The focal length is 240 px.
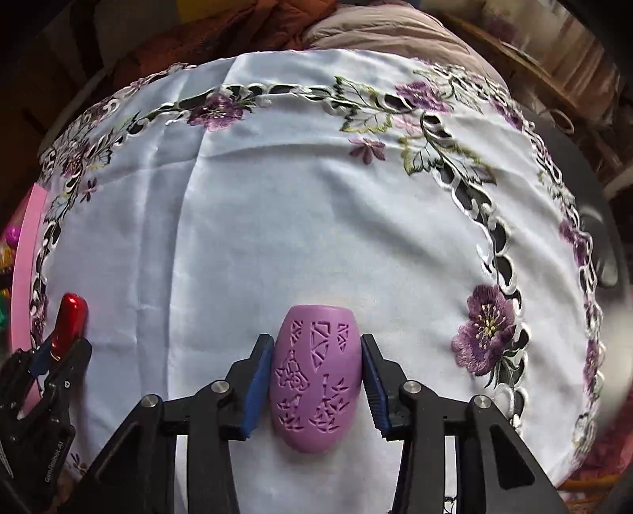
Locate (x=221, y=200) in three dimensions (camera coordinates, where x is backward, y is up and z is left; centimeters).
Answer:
(-14.7, 5.0, 6.2)

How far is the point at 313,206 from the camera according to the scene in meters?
0.148

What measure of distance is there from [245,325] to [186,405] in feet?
0.202

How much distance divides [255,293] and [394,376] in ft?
0.277

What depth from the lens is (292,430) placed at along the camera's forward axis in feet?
0.294

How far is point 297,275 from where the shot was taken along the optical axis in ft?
0.445

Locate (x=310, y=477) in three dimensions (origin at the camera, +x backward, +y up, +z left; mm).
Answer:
(-101, -112, 2)

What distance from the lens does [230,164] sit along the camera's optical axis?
156mm

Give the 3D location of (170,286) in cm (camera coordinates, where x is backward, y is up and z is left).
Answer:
(-13.1, -0.6, 8.9)

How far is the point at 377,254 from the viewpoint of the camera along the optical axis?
13.9 centimetres

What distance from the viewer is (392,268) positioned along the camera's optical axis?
0.137m

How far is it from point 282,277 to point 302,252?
1.9cm

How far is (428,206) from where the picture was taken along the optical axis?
149 mm

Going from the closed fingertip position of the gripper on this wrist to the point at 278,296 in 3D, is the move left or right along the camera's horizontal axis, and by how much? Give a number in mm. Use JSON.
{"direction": "left", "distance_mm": 21}

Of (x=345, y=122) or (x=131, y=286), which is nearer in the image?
(x=131, y=286)

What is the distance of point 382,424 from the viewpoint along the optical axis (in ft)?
0.225

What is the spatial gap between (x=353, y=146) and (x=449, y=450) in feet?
0.712

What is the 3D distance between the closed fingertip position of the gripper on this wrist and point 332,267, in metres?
0.043

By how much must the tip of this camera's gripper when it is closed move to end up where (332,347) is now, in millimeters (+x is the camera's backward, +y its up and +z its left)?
(30, 7, -6)

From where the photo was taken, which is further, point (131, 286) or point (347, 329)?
point (131, 286)

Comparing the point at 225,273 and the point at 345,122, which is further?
the point at 345,122

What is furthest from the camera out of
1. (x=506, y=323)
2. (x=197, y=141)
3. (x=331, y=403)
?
(x=197, y=141)

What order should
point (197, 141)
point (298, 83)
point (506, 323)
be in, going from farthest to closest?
point (298, 83) > point (197, 141) > point (506, 323)

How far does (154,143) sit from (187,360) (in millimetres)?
192

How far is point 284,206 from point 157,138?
0.155m

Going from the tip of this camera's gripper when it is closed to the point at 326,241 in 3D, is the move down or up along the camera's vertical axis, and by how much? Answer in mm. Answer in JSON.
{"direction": "up", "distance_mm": 57}

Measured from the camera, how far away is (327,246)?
0.462 feet
